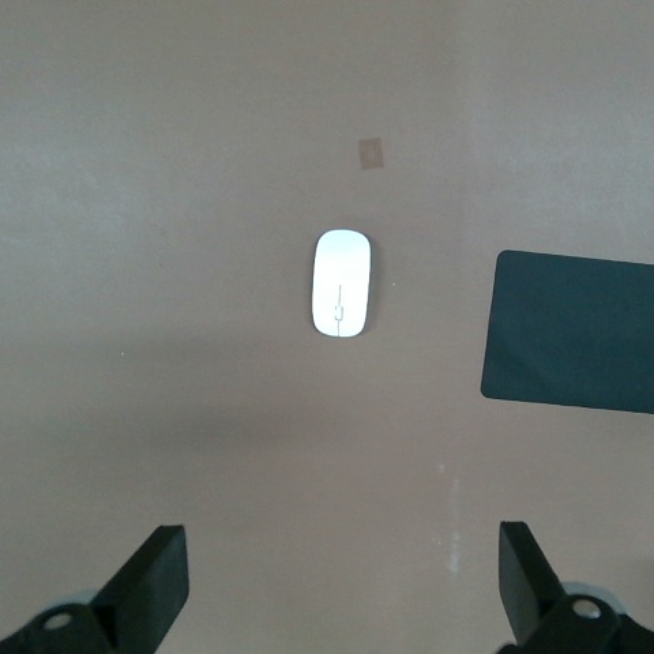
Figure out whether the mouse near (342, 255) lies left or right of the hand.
Left.

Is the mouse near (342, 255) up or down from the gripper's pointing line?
Up.

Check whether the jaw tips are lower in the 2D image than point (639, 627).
No.

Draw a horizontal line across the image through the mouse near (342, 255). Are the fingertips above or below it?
Below.

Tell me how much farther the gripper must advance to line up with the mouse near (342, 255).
0.397 meters.

